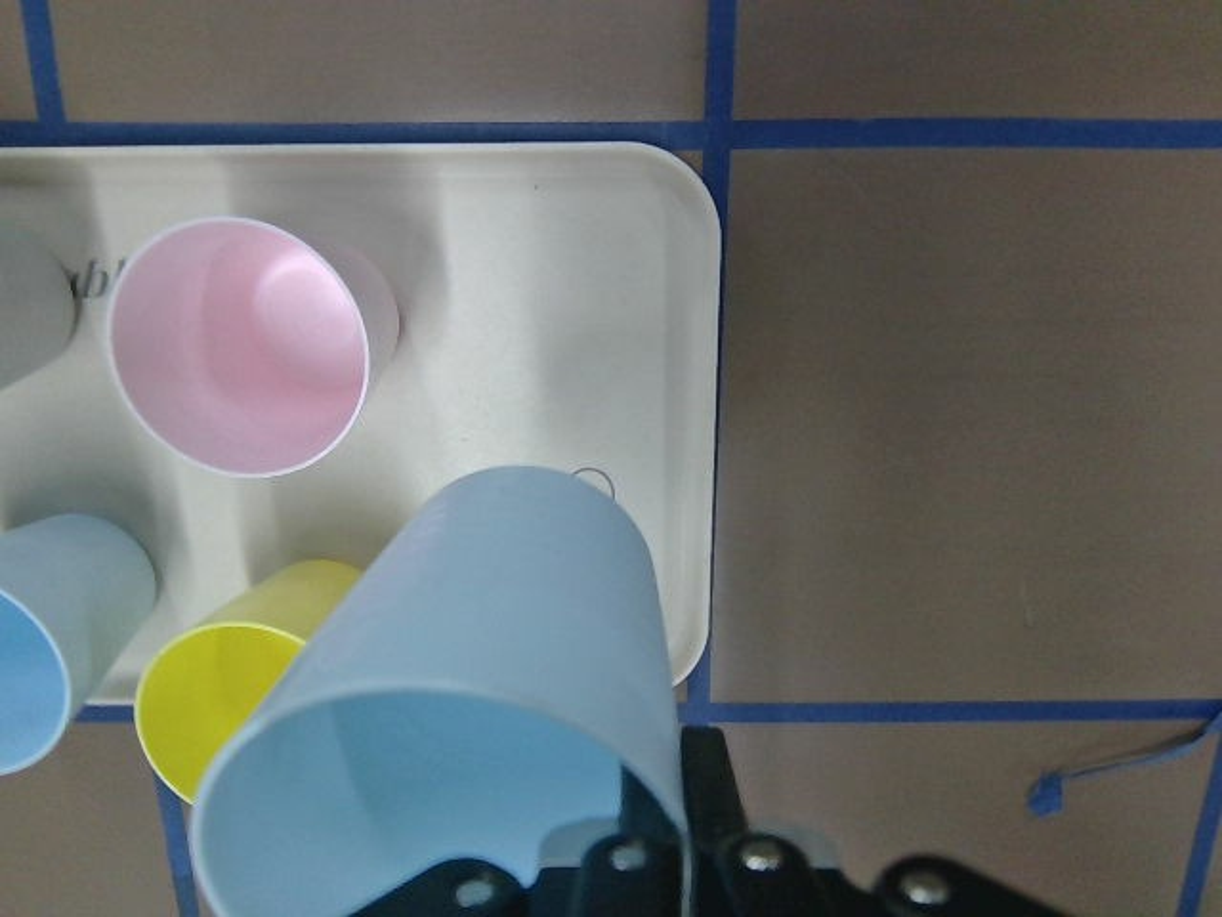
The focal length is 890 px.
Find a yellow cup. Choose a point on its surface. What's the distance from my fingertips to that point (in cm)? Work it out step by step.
Where the fingertips would meet: pixel (684, 780), depth ~ 16.0 cm
Yellow cup: pixel (220, 696), depth ~ 33.5 cm
Ahead = object depth - fingertip depth = 33.5 - 16.0 = 17.5 cm
Right of the fingertips ~ -16.2 cm
Down from the fingertips ~ 3.1 cm
Distance = sqrt(ahead**2 + right**2 + down**2) = sqrt(17.5**2 + (-16.2)**2 + 3.1**2) = 24.0 cm
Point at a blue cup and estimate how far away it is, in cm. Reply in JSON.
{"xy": [478, 652], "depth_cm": 12.2}
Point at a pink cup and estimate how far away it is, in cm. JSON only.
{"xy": [239, 344], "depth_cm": 31.5}
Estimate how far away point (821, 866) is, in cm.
11.9
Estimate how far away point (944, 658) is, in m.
0.38
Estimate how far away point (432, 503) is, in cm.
17.8
